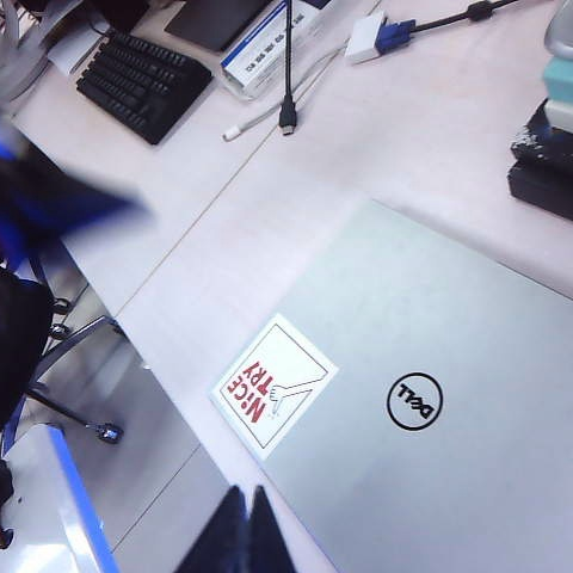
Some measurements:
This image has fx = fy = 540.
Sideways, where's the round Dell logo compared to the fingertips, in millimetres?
Right 81 mm

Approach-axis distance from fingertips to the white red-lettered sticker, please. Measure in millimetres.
About 281 mm

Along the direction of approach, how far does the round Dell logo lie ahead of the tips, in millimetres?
About 219 mm

